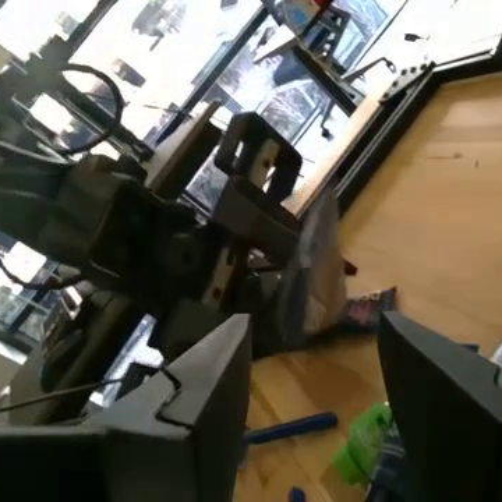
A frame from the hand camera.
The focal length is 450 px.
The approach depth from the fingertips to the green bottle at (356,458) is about 11.7 cm.
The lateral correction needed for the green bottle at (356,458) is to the right.
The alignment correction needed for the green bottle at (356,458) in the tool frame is 3.6 cm to the right and 15.9 cm down.
